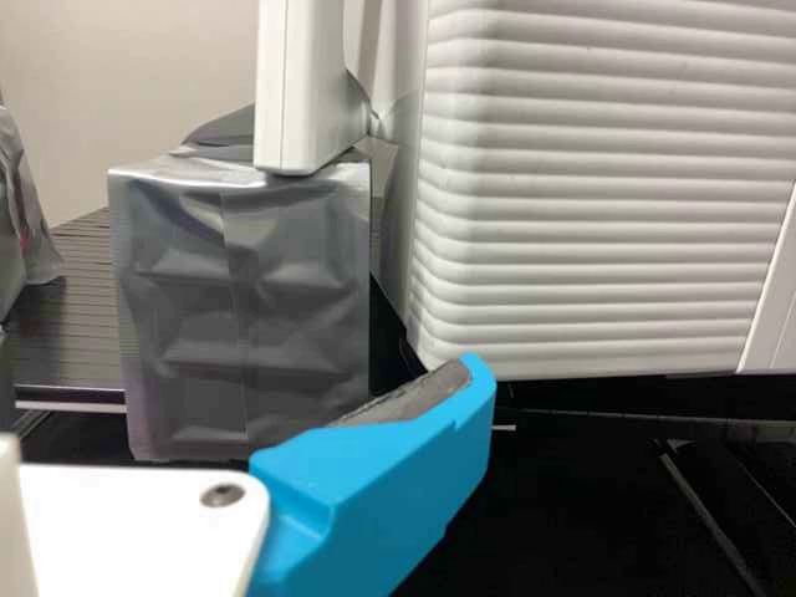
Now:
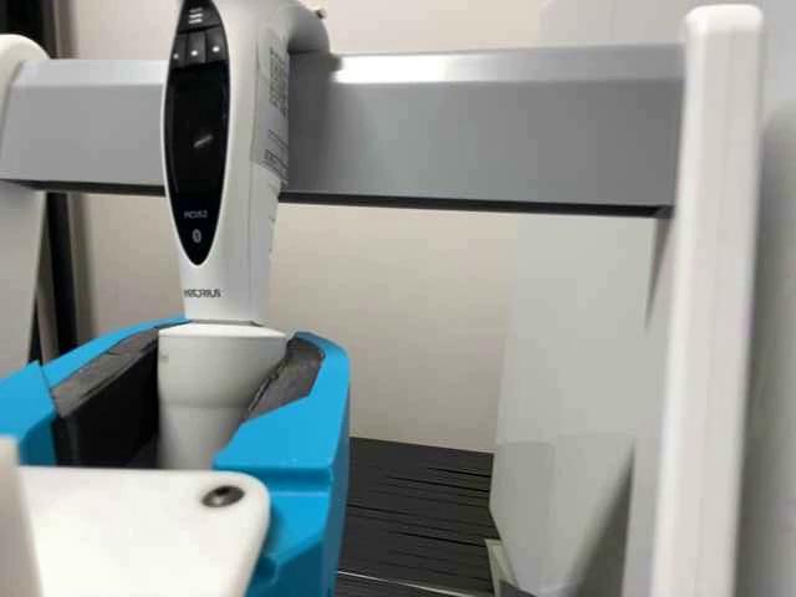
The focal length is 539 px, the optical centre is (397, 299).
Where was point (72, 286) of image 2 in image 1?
out of view
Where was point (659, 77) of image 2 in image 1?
out of view
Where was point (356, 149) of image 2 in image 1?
out of view
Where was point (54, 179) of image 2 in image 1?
out of view
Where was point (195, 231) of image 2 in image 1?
out of view
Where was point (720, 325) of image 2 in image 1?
out of view
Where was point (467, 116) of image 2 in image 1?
out of view
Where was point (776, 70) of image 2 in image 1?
out of view
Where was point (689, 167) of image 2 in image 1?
out of view
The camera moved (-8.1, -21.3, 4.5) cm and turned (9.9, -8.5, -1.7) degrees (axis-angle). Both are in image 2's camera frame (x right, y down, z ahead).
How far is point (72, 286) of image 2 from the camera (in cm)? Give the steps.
In image 1: out of view, so can't triangulate
Depth by eye ≈ 96.9 cm
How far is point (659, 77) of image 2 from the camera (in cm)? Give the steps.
In image 1: out of view, so can't triangulate
Depth by eye ≈ 16.1 cm
